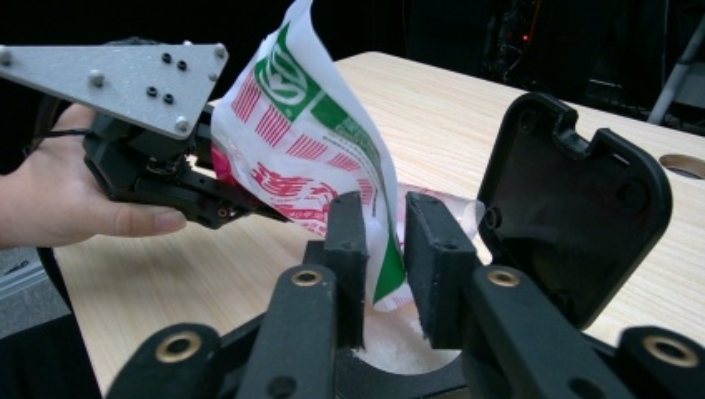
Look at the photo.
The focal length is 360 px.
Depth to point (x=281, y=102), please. ~12.9 centimeters
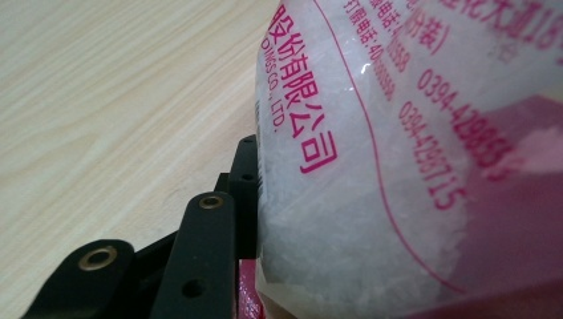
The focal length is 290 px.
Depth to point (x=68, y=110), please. ~15.7 centimeters
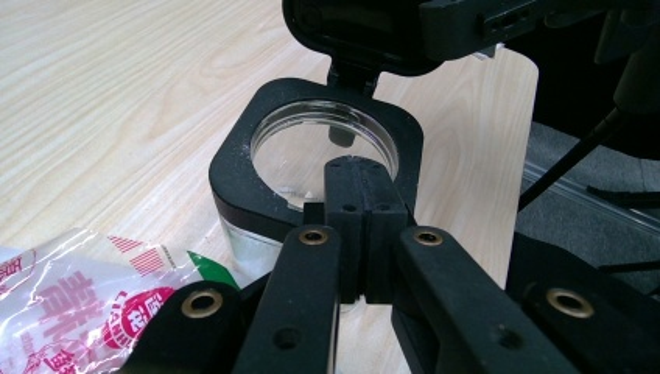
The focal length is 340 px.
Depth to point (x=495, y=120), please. ~28.6 centimeters
